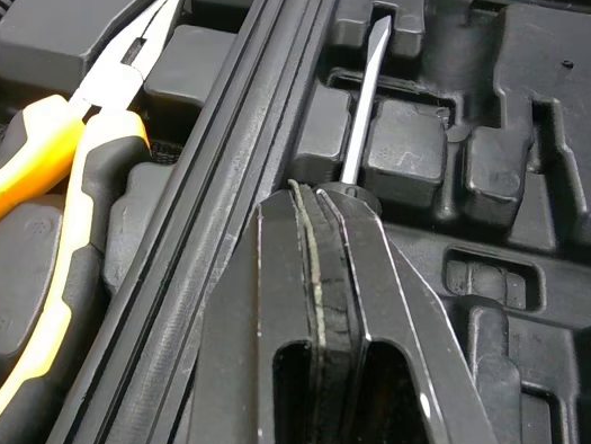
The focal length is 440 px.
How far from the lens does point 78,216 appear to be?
10.3cm

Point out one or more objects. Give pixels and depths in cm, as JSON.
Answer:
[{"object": "screwdriver", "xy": [358, 124], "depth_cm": 12.7}]

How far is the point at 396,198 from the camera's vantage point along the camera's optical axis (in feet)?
0.40

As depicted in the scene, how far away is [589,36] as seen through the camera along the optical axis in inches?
5.94

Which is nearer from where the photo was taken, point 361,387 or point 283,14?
point 361,387

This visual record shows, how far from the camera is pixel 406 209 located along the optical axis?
0.12m

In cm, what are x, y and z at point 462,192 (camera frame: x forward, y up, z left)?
(12.0, 0.8, -4.5)

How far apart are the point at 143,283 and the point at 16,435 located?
0.04m

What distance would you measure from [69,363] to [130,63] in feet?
0.30

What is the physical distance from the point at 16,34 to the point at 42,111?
0.05 m

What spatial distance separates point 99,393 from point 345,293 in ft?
0.18

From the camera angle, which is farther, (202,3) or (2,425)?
(202,3)

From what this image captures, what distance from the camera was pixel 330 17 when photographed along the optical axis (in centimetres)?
14.6

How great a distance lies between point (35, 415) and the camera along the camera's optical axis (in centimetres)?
8.3

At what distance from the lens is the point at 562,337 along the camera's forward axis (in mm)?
109

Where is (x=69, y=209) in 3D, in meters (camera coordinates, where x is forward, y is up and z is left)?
(0.104, 0.003, 0.054)

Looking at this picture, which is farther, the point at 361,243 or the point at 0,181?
the point at 0,181

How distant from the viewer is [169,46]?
0.460 feet
